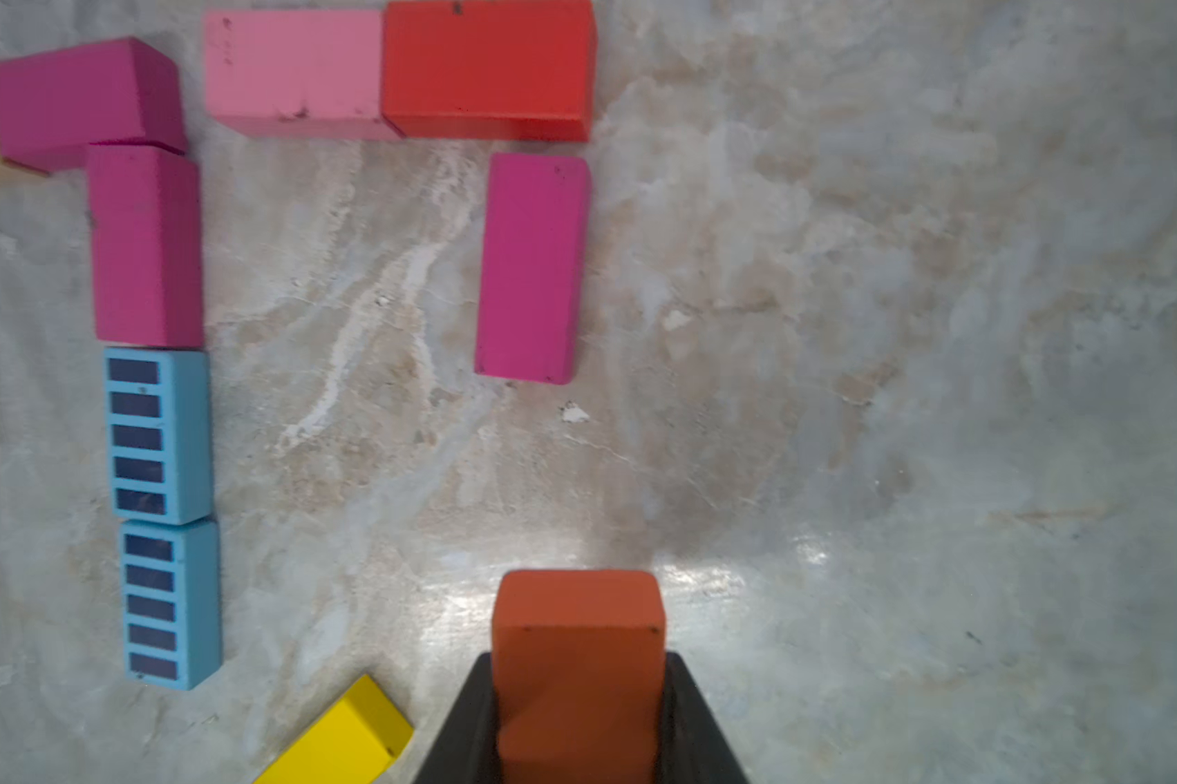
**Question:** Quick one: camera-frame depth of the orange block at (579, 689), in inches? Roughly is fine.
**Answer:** 3 in.

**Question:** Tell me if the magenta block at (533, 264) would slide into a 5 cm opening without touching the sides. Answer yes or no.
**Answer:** Yes.

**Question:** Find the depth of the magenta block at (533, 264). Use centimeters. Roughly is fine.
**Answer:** 14 cm.

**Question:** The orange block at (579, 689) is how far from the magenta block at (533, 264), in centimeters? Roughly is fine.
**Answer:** 11 cm.

